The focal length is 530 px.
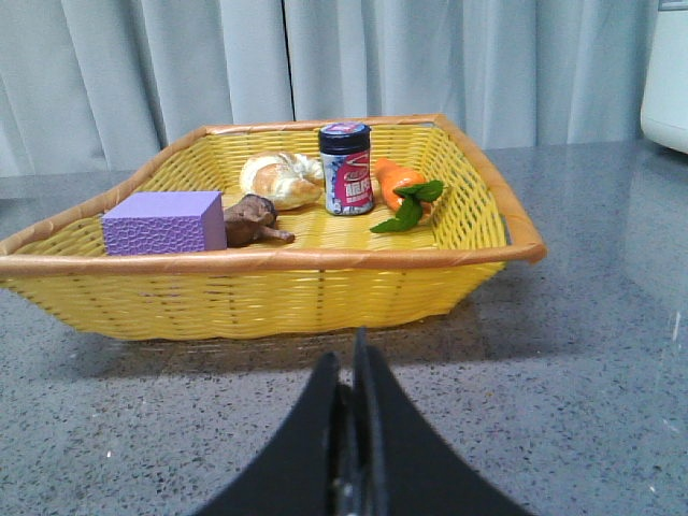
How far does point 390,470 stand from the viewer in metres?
0.070

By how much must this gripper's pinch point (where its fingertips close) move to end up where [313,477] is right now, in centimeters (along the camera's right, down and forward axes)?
(-0.7, -0.2, -4.8)

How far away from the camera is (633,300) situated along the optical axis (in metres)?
0.335

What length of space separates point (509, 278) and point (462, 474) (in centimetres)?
32.2

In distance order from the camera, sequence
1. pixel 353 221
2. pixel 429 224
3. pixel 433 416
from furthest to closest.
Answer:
pixel 353 221 > pixel 429 224 > pixel 433 416

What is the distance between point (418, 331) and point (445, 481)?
25.3 cm

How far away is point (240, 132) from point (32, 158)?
0.388 m

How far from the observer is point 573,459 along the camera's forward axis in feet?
0.721

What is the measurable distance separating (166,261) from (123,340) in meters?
0.114

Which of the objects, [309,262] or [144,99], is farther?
[144,99]

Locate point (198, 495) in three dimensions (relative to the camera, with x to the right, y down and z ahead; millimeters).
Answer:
(-58, 101, 217)

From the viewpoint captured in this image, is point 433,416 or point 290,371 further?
point 290,371

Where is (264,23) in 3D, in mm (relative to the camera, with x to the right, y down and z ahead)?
(-99, -290, 695)

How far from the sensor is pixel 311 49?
0.712 metres

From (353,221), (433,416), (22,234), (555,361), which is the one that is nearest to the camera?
(433,416)

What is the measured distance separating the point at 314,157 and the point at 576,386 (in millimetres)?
416

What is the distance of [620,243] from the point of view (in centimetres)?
41.8

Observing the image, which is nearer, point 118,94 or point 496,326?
point 496,326

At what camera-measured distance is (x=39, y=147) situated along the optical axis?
78.2cm

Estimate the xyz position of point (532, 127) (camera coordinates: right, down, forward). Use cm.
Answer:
(26.7, -16.4, 74.0)

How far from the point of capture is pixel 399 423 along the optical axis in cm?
8.3

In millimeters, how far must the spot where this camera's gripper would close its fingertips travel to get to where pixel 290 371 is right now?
180

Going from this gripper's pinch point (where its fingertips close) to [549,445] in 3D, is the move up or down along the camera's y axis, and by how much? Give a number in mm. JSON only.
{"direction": "down", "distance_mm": 53}

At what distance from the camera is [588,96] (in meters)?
0.719

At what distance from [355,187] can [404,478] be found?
1.409ft

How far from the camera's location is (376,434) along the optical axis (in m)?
0.079

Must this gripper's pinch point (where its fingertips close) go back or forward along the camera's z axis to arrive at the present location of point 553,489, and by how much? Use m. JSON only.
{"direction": "forward", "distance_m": 0.090}
